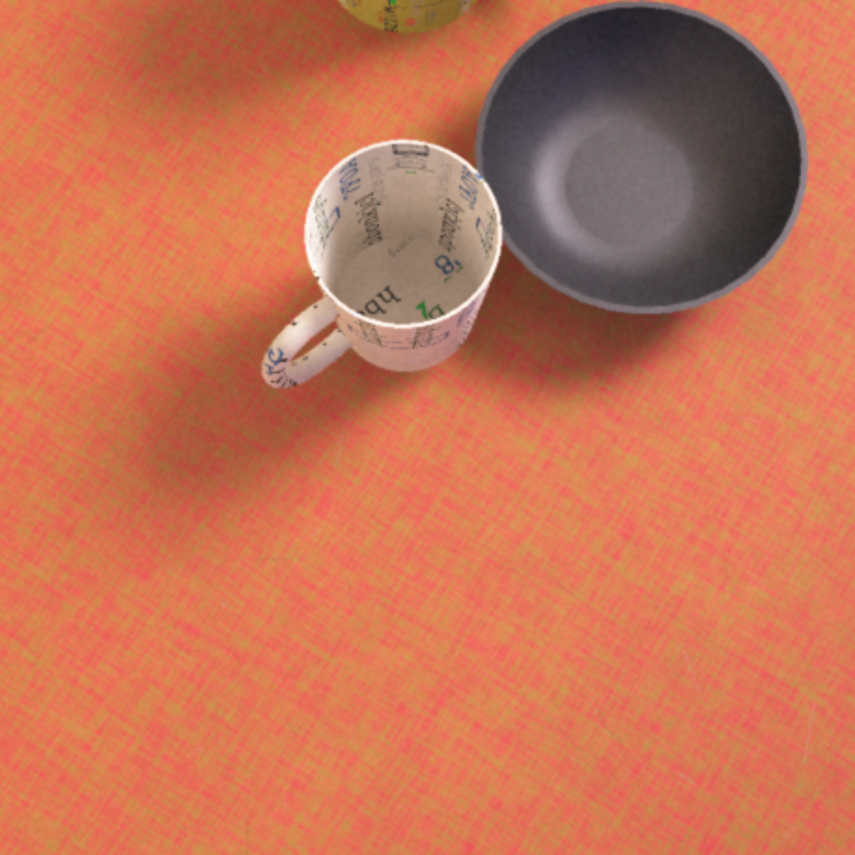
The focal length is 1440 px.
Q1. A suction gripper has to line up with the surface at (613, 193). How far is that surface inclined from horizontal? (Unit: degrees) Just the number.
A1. 0

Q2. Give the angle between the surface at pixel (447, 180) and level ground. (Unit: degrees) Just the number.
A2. 86

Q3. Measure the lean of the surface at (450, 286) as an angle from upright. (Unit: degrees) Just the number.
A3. 90

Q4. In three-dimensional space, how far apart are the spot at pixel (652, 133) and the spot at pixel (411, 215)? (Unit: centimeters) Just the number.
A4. 12.3

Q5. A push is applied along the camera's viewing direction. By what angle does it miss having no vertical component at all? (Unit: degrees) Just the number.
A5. 78

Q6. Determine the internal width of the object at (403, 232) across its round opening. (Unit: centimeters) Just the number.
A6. 7.4

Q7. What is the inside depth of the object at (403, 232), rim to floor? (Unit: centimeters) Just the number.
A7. 9.4

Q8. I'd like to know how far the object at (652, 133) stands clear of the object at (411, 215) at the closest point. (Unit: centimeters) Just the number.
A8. 0.9

